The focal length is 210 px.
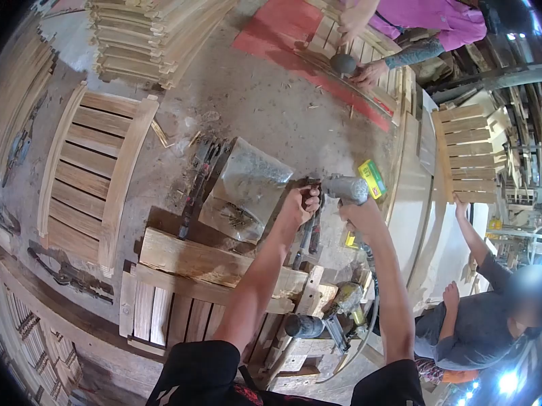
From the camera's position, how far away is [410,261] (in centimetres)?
67.1

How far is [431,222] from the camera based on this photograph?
26.74 inches

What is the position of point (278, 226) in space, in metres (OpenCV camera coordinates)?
(0.017, 0.052, 0.454)

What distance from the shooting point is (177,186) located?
0.467 metres

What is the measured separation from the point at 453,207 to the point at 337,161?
716 mm

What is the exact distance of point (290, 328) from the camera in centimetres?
48.1

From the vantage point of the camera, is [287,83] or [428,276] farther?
[428,276]

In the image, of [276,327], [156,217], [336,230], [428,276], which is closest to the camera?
[156,217]

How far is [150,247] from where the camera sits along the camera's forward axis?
408 millimetres

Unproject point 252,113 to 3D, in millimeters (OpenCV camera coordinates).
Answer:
(-52, -239, 518)

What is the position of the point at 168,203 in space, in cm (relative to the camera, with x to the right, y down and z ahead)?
(-24.9, 0.1, 46.4)

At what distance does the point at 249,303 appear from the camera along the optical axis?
0.335 metres

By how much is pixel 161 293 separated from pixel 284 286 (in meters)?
0.321

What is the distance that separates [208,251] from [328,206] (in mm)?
355

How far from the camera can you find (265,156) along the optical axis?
520mm

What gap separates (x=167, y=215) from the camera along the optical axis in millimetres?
460

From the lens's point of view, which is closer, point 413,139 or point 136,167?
point 136,167

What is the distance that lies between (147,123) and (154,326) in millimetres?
511

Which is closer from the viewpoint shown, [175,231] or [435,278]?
[175,231]

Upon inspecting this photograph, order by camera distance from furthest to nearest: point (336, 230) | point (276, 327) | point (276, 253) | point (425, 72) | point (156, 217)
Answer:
point (425, 72) → point (336, 230) → point (276, 327) → point (156, 217) → point (276, 253)

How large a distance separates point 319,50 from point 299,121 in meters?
0.308

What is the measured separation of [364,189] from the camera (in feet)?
1.221

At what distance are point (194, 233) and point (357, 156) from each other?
0.537 meters
